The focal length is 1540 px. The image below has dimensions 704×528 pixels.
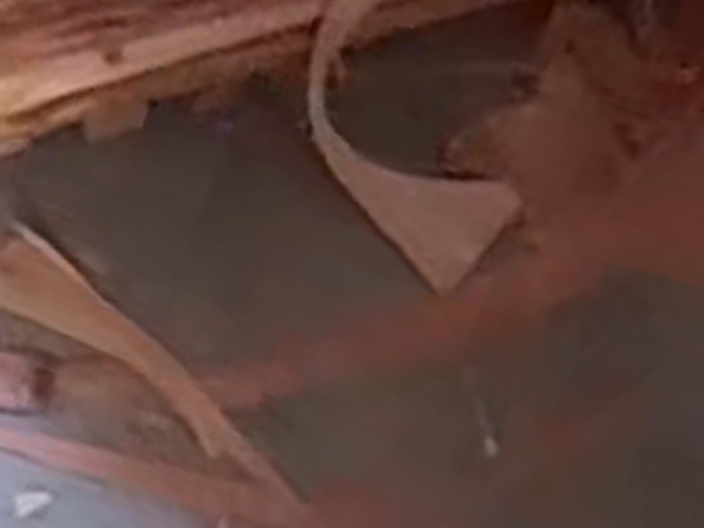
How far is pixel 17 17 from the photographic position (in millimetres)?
1099

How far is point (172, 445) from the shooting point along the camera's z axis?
1.28 metres

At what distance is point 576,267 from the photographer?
1351mm

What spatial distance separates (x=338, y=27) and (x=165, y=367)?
0.32m

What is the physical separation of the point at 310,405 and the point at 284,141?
24.5cm

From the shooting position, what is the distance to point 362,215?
4.476ft

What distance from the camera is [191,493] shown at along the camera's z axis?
1.27 meters

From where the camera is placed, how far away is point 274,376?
1.31 m

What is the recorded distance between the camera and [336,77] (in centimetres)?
137.4

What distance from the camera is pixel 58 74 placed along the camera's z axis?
118.3cm

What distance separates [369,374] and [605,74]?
0.34 meters

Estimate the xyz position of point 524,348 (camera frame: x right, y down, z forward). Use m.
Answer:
(0.142, 0.070, 1.316)

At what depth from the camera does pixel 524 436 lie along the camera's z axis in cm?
129.1

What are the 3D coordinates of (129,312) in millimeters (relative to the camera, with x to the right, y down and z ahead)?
(-192, 42, 1316)

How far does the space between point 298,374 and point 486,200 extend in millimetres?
226

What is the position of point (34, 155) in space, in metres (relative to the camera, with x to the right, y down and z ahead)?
(-0.280, -0.096, 1.338)
